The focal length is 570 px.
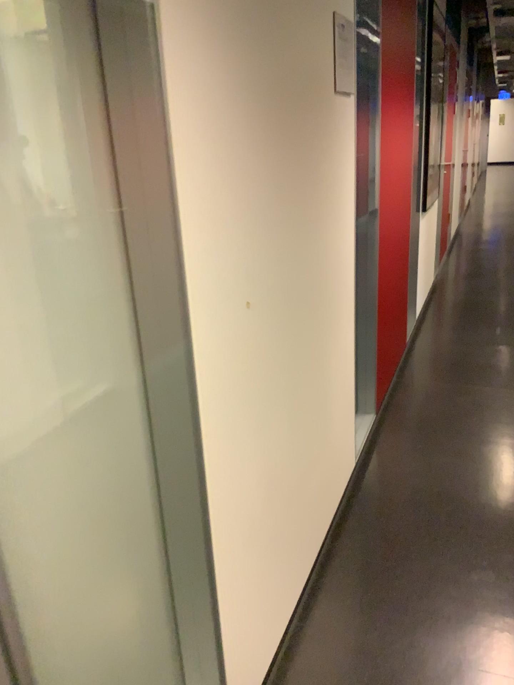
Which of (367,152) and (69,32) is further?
(367,152)

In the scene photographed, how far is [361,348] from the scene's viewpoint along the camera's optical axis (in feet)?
7.82

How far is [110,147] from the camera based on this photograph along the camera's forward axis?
0.91 metres

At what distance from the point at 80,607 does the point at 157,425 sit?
1.05 ft

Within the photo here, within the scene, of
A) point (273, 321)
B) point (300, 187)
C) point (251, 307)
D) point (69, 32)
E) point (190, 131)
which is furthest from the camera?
point (300, 187)

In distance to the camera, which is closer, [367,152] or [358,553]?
[358,553]

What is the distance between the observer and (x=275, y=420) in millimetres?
1438

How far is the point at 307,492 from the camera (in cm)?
175

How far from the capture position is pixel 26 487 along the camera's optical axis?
2.57ft

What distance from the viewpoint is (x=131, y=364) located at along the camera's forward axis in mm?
997

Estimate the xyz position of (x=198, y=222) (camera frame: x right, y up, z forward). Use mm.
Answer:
(-98, 192, 973)

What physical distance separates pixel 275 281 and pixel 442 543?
1.22 metres

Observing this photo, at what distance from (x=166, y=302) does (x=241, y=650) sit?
0.88 m

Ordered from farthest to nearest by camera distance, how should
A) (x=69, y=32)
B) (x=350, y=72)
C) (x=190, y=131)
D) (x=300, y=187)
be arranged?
(x=350, y=72), (x=300, y=187), (x=190, y=131), (x=69, y=32)

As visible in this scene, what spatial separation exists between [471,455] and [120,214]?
2.12 meters

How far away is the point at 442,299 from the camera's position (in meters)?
4.88

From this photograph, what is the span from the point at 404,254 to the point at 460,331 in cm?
131

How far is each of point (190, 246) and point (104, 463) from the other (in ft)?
1.27

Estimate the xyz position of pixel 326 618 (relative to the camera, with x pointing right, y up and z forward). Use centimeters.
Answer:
(21, -86, 173)

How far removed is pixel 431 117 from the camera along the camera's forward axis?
4.53 meters

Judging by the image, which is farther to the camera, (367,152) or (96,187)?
(367,152)

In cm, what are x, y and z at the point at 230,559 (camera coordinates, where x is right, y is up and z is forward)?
(-6, -48, 123)

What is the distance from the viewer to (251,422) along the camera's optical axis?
1278 millimetres
